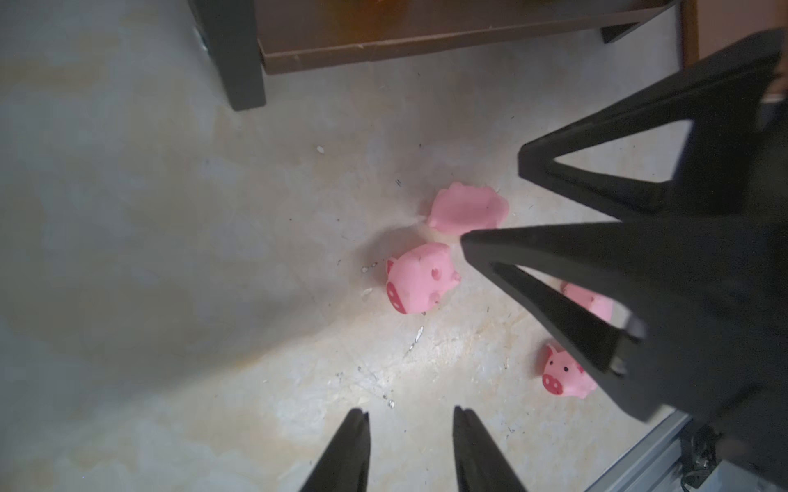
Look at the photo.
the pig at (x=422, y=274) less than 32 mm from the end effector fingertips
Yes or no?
No
